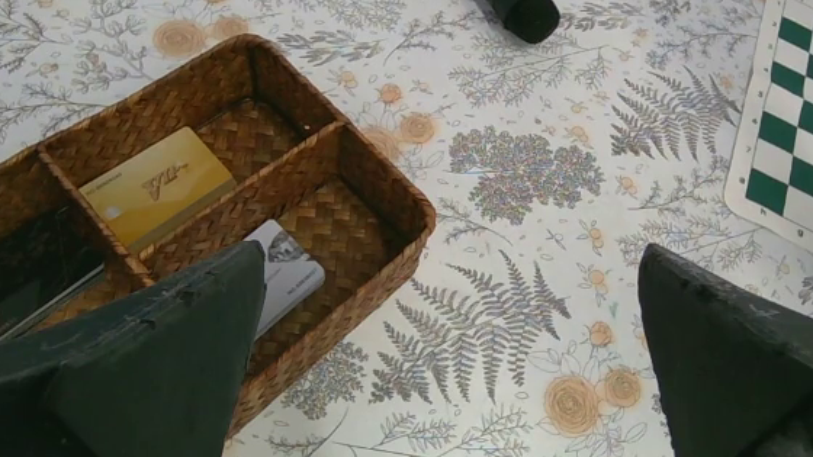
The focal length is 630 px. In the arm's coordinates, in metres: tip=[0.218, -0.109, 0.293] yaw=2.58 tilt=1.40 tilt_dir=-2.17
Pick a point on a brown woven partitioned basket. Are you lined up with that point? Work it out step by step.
Brown woven partitioned basket: at (318, 182)
Spot straight below the gripper: (355, 430)
Gap right in the image ≈ -0.041 m
Gap up in the image ≈ 0.163 m
Image right, in the arm's axes = (cos(yaw), sin(yaw)) = (cos(2.58), sin(2.58)) = (-0.846, 0.533)
Image up, in the arm's axes = (-sin(yaw), cos(yaw)) = (-0.533, -0.846)
Move = gap right × image right + gap up × image up = -0.041 × (-0.846, 0.533) + 0.163 × (-0.533, -0.846) = (-0.052, -0.160) m
New position = tip + move = (0.218, -0.109) + (-0.052, -0.160) = (0.166, -0.269) m
Distance to move = √((-0.052)² + (-0.160)²) = 0.168 m
Lined up (within 0.02 m)? 0.168 ≥ 0.02, so no
